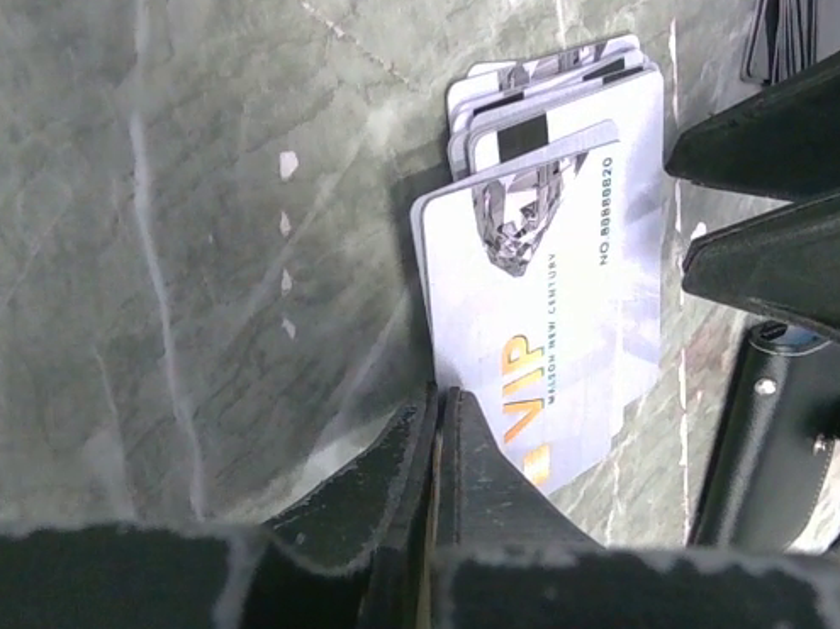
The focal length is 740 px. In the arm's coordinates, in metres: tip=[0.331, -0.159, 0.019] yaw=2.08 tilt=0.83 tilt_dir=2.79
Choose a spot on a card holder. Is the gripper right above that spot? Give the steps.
Card holder: at (795, 419)
Going straight down, the gripper lands at: (415, 384)
Offset right in the picture ≈ 0.158 m
Offset up in the picture ≈ -0.060 m
Picture right, in the arm's axes = (cos(yaw), sin(yaw)) = (cos(2.08), sin(2.08)) = (-0.487, 0.873)
Picture up, in the arm's axes = (-sin(yaw), cos(yaw)) = (-0.873, -0.487)
Move = offset right × picture right + offset up × picture up = 0.158 × (-0.487, 0.873) + (-0.060) × (-0.873, -0.487) = (-0.025, 0.167) m
Target = tip + move = (0.331, -0.159) + (-0.025, 0.167) = (0.306, 0.008) m
Length of the move = √((-0.025)² + 0.167²) = 0.169 m
Lined up (within 0.02 m)? 0.169 ≥ 0.02, so no
